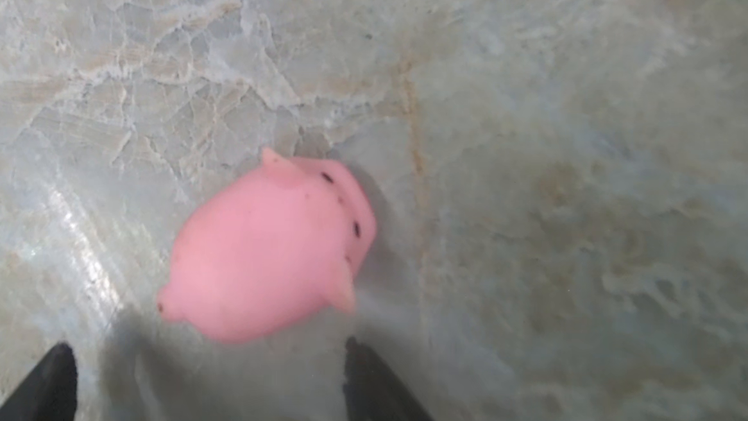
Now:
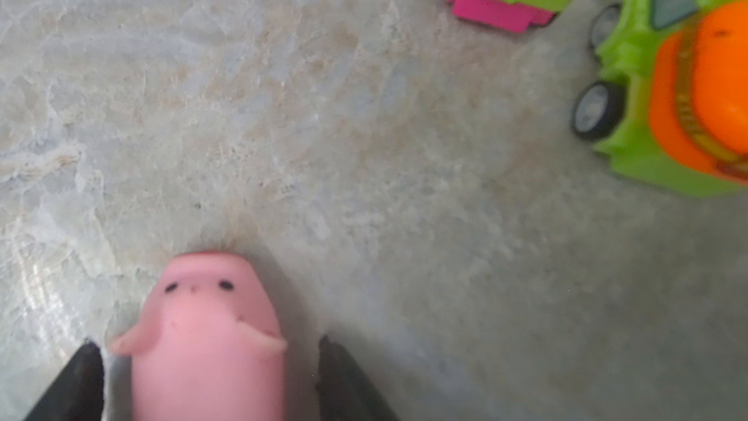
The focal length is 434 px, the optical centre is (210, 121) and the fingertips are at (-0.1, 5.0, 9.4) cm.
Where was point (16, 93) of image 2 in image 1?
out of view
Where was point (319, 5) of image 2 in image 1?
out of view
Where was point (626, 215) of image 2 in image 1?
out of view
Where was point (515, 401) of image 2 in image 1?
[699, 175]
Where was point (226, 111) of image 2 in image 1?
out of view
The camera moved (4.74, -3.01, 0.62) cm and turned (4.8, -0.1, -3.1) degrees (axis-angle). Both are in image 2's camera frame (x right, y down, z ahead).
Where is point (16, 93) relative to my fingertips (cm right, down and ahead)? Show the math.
In image 1: out of view, so can't triangulate
Estimated depth: about 13.0 cm
Right of the camera = (x - centre x) * depth / focal length = (16 - 210) * 13.0 / 434 = -5.8 cm
Down from the camera = (y - centre y) * depth / focal length = (93 - 121) * 13.0 / 434 = -0.8 cm
Offset = (right, down, depth) - fingertips = (-5.8, -0.8, 13.0) - (-0.1, 5.0, 9.4) = (-5.7, -5.8, 3.6) cm
Between the fingers? no
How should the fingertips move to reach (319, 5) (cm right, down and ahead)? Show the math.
In image 1: out of view, so can't triangulate
Estimated depth: about 12.6 cm
Right of the camera: about 3.2 cm
Down from the camera: about -3.2 cm
Offset = (right, down, depth) - fingertips = (3.2, -3.2, 12.6) - (-0.1, 5.0, 9.4) = (3.3, -8.2, 3.2) cm
Between the fingers? no
